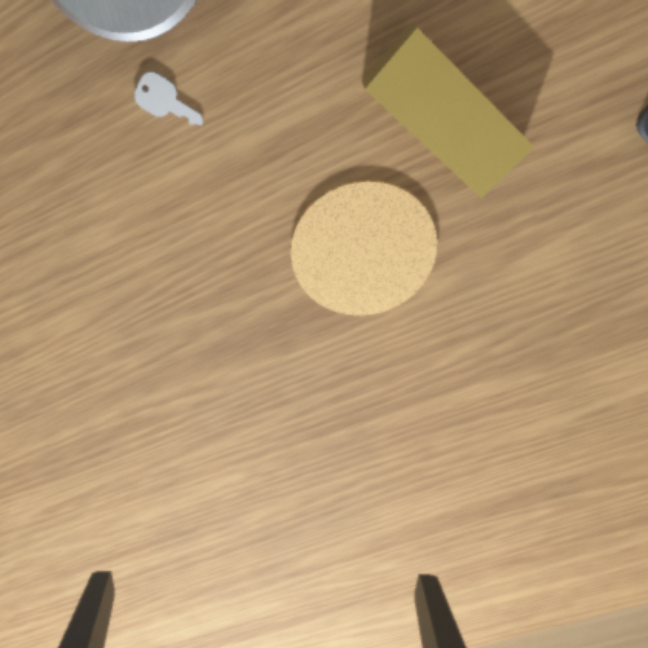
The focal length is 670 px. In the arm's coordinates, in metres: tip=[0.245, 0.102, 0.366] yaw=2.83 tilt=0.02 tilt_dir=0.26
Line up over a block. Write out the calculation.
Block: pixel (446, 111)
Spot straight below the gripper: (282, 135)
Gap right in the picture ≈ 0.086 m
Gap up in the picture ≈ 0.021 m
Picture right, in the arm's axes = (cos(yaw), sin(yaw)) = (cos(2.83), sin(2.83)) = (-0.952, 0.307)
Picture up, in the arm's axes = (-sin(yaw), cos(yaw)) = (-0.307, -0.952)
Move = gap right · picture right + gap up · picture up = 0.086 · (-0.952, 0.307) + 0.021 · (-0.307, -0.952) = (-0.088, 0.006) m
Target = tip + move = (0.245, 0.102) + (-0.088, 0.006) = (0.157, 0.108) m
Distance to move = √((-0.088)² + 0.006²) = 0.088 m
Lined up before moving (within 0.02 m)? 0.088 ≥ 0.02, so no
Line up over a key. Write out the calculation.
Key: pixel (162, 97)
Spot straight below the gripper: (282, 135)
Gap right in the picture ≈ -0.067 m
Gap up in the picture ≈ 0.019 m
Picture right, in the arm's axes = (cos(yaw), sin(yaw)) = (cos(2.83), sin(2.83)) = (-0.952, 0.307)
Picture up, in the arm's axes = (-sin(yaw), cos(yaw)) = (-0.307, -0.952)
Move = gap right · picture right + gap up · picture up = -0.067 · (-0.952, 0.307) + 0.019 · (-0.307, -0.952) = (0.058, -0.039) m
Target = tip + move = (0.245, 0.102) + (0.058, -0.039) = (0.303, 0.063) m
Distance to move = √(0.058² + (-0.039)²) = 0.070 m
Lined up before moving (within 0.02 m)? 0.070 ≥ 0.02, so no
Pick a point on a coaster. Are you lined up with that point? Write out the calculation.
Coaster: pixel (363, 247)
Spot straight below the gripper: (282, 135)
Gap right in the picture ≈ 0.052 m
Gap up in the picture ≈ -0.065 m
Picture right, in the arm's axes = (cos(yaw), sin(yaw)) = (cos(2.83), sin(2.83)) = (-0.952, 0.307)
Picture up, in the arm's axes = (-sin(yaw), cos(yaw)) = (-0.307, -0.952)
Move = gap right · picture right + gap up · picture up = 0.052 · (-0.952, 0.307) + (-0.065) · (-0.307, -0.952) = (-0.030, 0.078) m
Target = tip + move = (0.245, 0.102) + (-0.030, 0.078) = (0.215, 0.180) m
Distance to move = √((-0.030)² + 0.078²) = 0.084 m
Lined up (within 0.02 m)? 0.084 ≥ 0.02, so no
